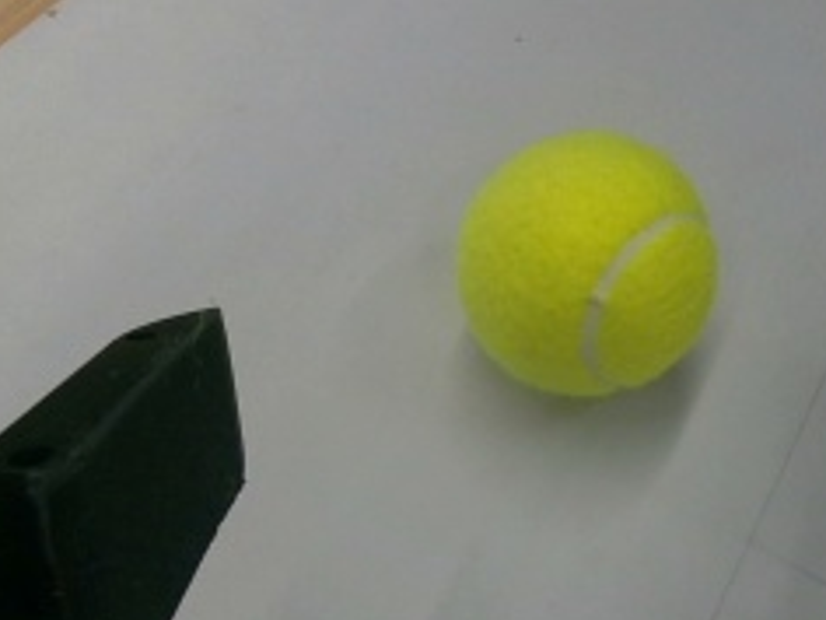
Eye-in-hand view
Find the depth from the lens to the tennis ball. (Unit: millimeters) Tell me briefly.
Around 166 millimeters.

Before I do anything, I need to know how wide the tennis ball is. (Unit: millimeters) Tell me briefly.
About 61 millimeters across.

